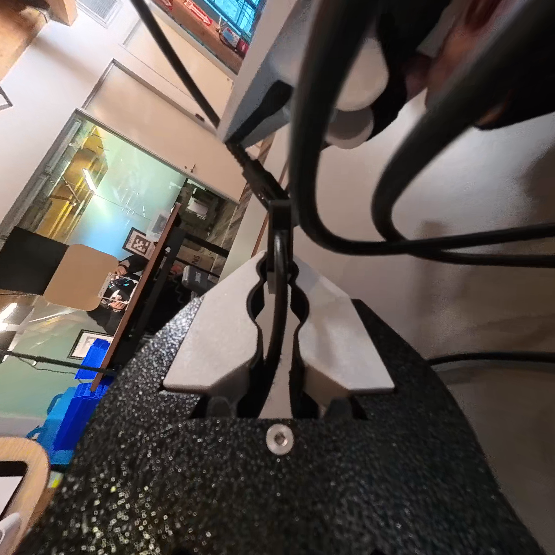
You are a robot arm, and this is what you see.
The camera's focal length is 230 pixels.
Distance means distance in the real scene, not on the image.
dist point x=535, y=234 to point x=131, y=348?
Approximately 5.6ft

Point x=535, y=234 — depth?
Approximately 0.4ft

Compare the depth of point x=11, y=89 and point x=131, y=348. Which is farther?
Point x=11, y=89

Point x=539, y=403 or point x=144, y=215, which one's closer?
Point x=539, y=403

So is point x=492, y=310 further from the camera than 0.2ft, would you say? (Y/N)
Y

